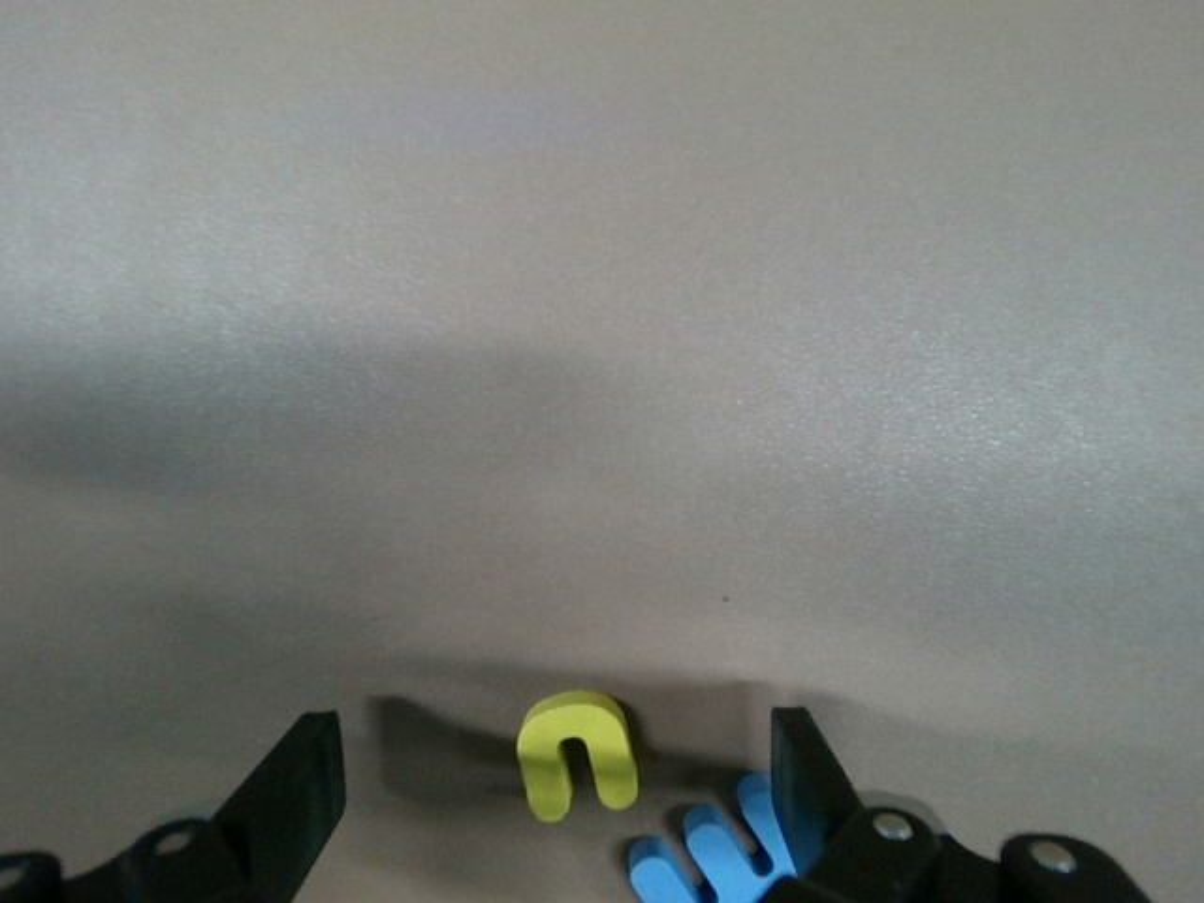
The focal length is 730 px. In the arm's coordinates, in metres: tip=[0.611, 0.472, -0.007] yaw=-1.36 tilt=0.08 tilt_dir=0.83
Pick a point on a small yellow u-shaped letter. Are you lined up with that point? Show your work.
Small yellow u-shaped letter: pixel (574, 719)
Going straight down, the gripper lands at: (558, 719)
Offset right in the image ~ 0.004 m
Offset up in the image ~ 0.005 m
Image right, in the arm's axes = (cos(yaw), sin(yaw)) = (cos(-1.36), sin(-1.36)) = (0.209, -0.978)
Image up, in the arm's axes = (-sin(yaw), cos(yaw)) = (0.978, 0.209)
Move = offset right * image right + offset up * image up = 0.004 * (0.209, -0.978) + 0.005 * (0.978, 0.209) = (0.006, -0.003) m
Target = tip + move = (0.611, 0.472) + (0.006, -0.003) = (0.617, 0.469) m
Distance to move = sqrt(0.006**2 + (-0.003)**2) = 0.007 m
Lined up (within 0.02 m)? 0.007 < 0.02, so yes
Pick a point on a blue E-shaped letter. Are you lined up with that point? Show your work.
Blue E-shaped letter: pixel (715, 856)
Going straight down, the gripper lands at: (558, 719)
Offset right in the image ~ 0.034 m
Offset up in the image ~ -0.025 m
Image right, in the arm's axes = (cos(yaw), sin(yaw)) = (cos(-1.36), sin(-1.36)) = (0.209, -0.978)
Image up, in the arm's axes = (-sin(yaw), cos(yaw)) = (0.978, 0.209)
Move = offset right * image right + offset up * image up = 0.034 * (0.209, -0.978) + (-0.025) * (0.978, 0.209) = (-0.017, -0.038) m
Target = tip + move = (0.611, 0.472) + (-0.017, -0.038) = (0.594, 0.434) m
Distance to move = sqrt((-0.017)**2 + (-0.038)**2) = 0.042 m
Lined up (within 0.02 m)? 0.042 >= 0.02, so no
